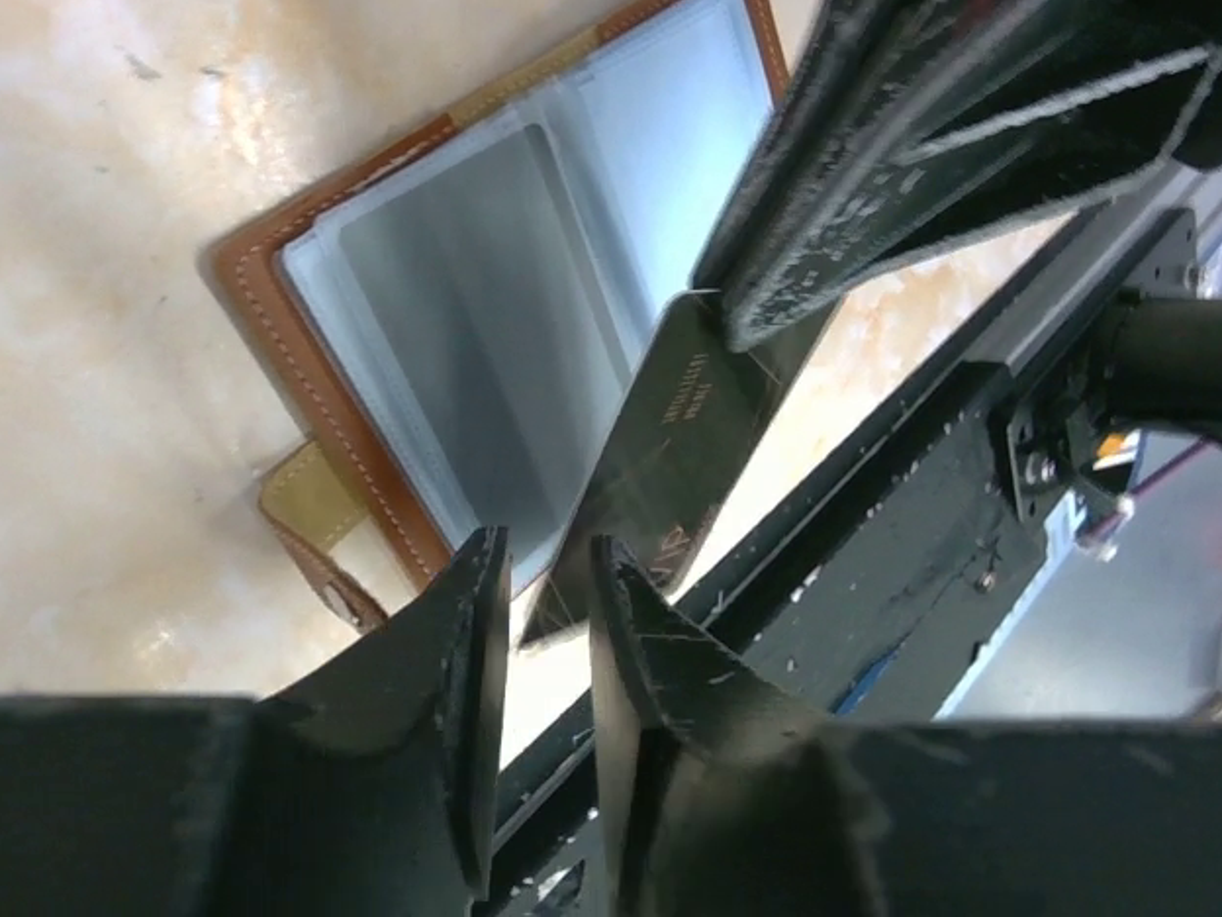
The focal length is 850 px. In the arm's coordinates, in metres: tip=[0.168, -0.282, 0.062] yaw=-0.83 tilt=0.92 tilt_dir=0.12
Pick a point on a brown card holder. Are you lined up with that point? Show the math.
Brown card holder: at (335, 484)
Going straight down, the gripper lands at: (427, 511)
Offset right in the image: about -0.018 m
Offset up in the image: about 0.007 m
Image right, in the arm's axes = (cos(yaw), sin(yaw)) = (cos(-0.83), sin(-0.83)) = (0.675, -0.738)
Image up, in the arm's axes = (-sin(yaw), cos(yaw)) = (0.738, 0.675)
Move = offset right * image right + offset up * image up = -0.018 * (0.675, -0.738) + 0.007 * (0.738, 0.675) = (-0.007, 0.018) m
Goal = tip + move = (0.168, -0.282) + (-0.007, 0.018) = (0.161, -0.264) m
Length of the move = sqrt((-0.007)^2 + 0.018^2) = 0.019 m
Lined up (within 0.02 m)? 0.019 < 0.02, so yes
